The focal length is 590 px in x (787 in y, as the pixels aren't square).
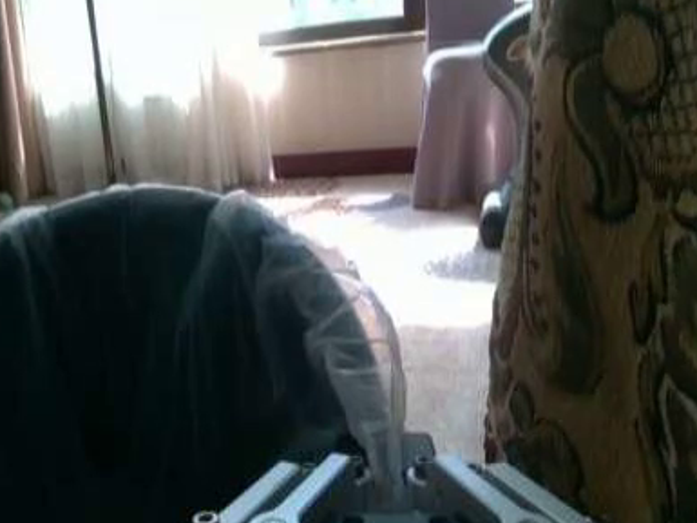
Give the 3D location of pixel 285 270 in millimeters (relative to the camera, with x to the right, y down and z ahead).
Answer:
(-25, 3, 233)

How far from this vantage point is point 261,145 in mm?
2878

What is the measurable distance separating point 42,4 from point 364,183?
72.52 inches

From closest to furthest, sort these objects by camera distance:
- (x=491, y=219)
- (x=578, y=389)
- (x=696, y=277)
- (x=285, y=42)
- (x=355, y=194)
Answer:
1. (x=696, y=277)
2. (x=578, y=389)
3. (x=491, y=219)
4. (x=355, y=194)
5. (x=285, y=42)

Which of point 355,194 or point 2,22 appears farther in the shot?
point 2,22

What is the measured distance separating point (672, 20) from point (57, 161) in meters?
3.475

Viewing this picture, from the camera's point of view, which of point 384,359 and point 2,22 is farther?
point 2,22

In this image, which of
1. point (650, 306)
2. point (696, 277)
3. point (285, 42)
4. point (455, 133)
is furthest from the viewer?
point (285, 42)

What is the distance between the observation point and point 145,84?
9.664ft

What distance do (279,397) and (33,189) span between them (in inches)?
131.11

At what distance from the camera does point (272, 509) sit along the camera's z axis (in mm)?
143

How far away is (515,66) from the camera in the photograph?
1.795m

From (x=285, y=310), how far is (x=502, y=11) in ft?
8.129

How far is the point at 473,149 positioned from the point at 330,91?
2.946ft

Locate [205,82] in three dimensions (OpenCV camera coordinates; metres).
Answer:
(-0.684, -0.639, 2.807)

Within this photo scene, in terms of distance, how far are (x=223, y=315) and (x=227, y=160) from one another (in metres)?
2.726

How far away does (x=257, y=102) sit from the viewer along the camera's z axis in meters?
2.838

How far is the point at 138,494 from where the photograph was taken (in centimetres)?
23.9

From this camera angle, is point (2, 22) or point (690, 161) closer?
point (690, 161)

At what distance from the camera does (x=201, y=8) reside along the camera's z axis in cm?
276.2

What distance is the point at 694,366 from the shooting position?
162 millimetres

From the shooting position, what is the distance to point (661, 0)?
0.183m

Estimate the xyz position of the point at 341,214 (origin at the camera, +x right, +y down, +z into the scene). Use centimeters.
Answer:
(-3.1, -13.4, 226.7)
